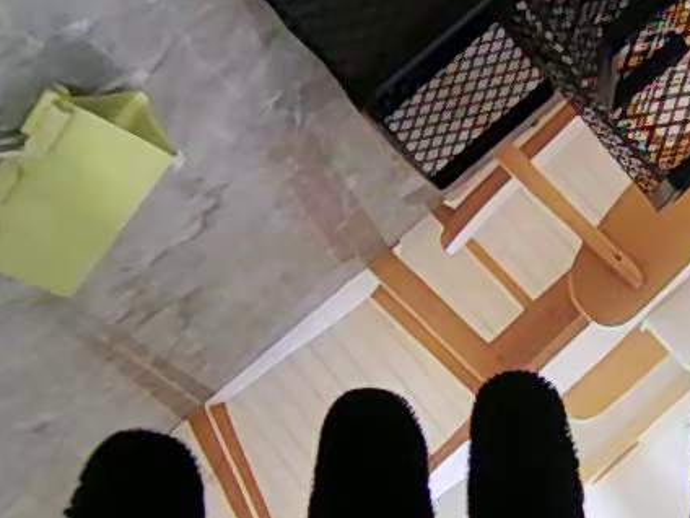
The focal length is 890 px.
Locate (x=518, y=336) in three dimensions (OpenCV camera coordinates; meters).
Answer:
(0.095, 0.042, 0.483)

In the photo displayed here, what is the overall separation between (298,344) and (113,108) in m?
0.33

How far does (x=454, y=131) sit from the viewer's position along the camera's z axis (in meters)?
0.30

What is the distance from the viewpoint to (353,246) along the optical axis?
0.47 meters

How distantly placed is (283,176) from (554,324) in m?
0.20

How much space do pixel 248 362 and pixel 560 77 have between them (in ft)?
1.00

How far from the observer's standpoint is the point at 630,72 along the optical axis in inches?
9.66

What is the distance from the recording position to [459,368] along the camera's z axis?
0.49 meters

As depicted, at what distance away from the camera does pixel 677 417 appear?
0.43m

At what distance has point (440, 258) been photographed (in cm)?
51.4

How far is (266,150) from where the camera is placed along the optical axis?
0.31m

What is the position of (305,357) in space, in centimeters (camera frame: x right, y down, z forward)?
(-2.0, 5.8, 53.5)

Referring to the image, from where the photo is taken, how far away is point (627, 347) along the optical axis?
45.1 cm

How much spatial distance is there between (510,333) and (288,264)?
13.4 cm

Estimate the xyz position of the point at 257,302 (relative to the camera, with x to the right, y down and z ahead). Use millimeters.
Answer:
(-38, 21, 443)

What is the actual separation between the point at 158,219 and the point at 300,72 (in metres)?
0.06

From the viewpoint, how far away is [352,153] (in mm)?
360
